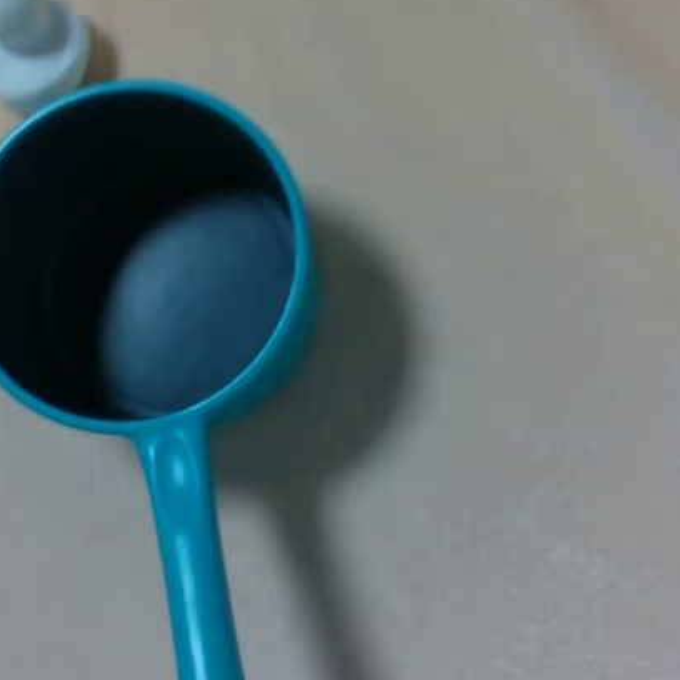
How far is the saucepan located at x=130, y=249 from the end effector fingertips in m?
0.261
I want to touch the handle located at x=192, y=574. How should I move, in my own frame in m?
left by 0.026, down by 0.096 and forward by 0.124
